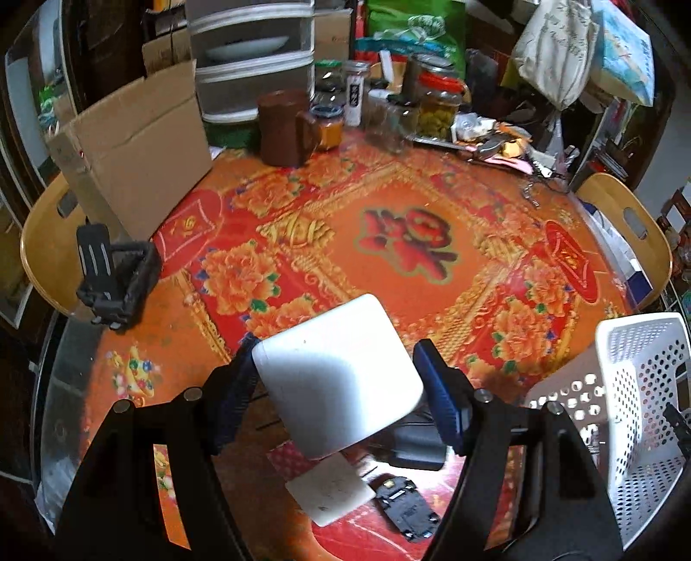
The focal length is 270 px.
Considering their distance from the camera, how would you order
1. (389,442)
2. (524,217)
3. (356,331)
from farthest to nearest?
1. (524,217)
2. (389,442)
3. (356,331)

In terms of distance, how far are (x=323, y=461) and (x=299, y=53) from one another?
0.582m

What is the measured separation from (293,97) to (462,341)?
408 millimetres

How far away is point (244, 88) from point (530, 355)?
1.913 feet

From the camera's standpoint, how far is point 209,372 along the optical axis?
21.9 cm

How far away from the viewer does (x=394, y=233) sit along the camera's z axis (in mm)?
328

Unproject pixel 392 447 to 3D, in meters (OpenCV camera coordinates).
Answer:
(0.039, 0.122, 0.155)

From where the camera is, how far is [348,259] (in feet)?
0.993

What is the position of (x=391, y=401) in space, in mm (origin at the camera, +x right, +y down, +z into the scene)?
(21, 49, 93)

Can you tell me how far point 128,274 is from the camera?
0.244 meters

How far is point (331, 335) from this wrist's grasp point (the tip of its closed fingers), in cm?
3.3

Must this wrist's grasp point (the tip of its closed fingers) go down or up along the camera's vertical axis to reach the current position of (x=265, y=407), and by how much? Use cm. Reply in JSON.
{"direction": "down", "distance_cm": 8.2}

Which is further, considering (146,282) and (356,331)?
(146,282)

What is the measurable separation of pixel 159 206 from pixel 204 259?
122 mm

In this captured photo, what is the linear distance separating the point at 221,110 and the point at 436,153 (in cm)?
42.8

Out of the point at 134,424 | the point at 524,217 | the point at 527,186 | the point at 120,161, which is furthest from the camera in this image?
the point at 527,186

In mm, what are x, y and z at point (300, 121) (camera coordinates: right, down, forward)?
(-54, -226, 350)

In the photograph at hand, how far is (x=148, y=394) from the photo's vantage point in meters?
0.196

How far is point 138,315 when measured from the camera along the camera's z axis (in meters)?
0.246

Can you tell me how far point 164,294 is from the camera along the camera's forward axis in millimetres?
264

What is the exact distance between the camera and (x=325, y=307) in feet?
0.871

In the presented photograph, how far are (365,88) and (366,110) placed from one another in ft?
0.161

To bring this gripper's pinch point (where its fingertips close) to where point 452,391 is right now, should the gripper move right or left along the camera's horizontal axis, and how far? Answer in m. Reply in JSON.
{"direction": "right", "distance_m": 0.038}

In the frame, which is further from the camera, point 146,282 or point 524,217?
point 524,217

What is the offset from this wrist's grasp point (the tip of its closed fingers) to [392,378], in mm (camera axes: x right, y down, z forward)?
(22, 6, -35)

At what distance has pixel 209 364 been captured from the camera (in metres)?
0.224

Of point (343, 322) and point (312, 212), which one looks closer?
point (343, 322)
